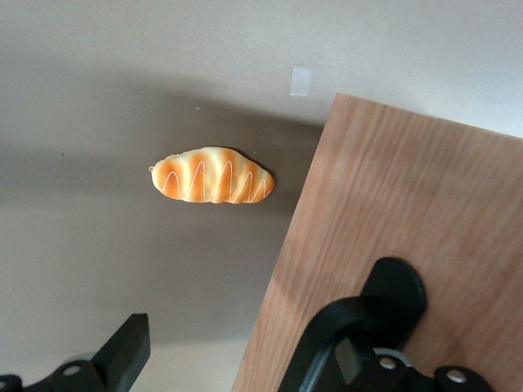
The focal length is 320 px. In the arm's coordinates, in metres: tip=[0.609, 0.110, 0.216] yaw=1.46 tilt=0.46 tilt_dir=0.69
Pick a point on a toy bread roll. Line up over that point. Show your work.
Toy bread roll: at (212, 175)
Spot straight below the gripper: (188, 171)
Offset right in the picture ≈ 0.024 m
Offset up in the picture ≈ -0.007 m
Picture right, in the arm's axes = (cos(yaw), sin(yaw)) = (cos(1.46), sin(1.46)) = (0.111, 0.994)
Picture up, in the arm's axes = (-sin(yaw), cos(yaw)) = (-0.994, 0.111)
Move = offset right × picture right + offset up × picture up = 0.024 × (0.111, 0.994) + (-0.007) × (-0.994, 0.111) = (0.010, 0.023) m
Goal = tip + move = (0.609, 0.110) + (0.010, 0.023) = (0.619, 0.133) m
Length of the move = √(0.010² + 0.023²) = 0.025 m
Already lined up (within 0.02 m)? 0.025 ≥ 0.02, so no
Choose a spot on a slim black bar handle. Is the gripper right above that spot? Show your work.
Slim black bar handle: at (392, 290)
Spot straight below the gripper: (188, 171)
Offset right in the picture ≈ 0.055 m
Offset up in the picture ≈ 0.026 m (measured in the arm's xy plane; from this camera angle, the point appears below the landing spot)
Picture right, in the arm's axes = (cos(yaw), sin(yaw)) = (cos(1.46), sin(1.46)) = (0.111, 0.994)
Picture up, in the arm's axes = (-sin(yaw), cos(yaw)) = (-0.994, 0.111)
Move = offset right × picture right + offset up × picture up = 0.055 × (0.111, 0.994) + 0.026 × (-0.994, 0.111) = (-0.020, 0.058) m
Goal = tip + move = (0.609, 0.110) + (-0.020, 0.058) = (0.589, 0.168) m
Length of the move = √((-0.020)² + 0.058²) = 0.061 m
Lined up (within 0.02 m)? 0.061 ≥ 0.02, so no
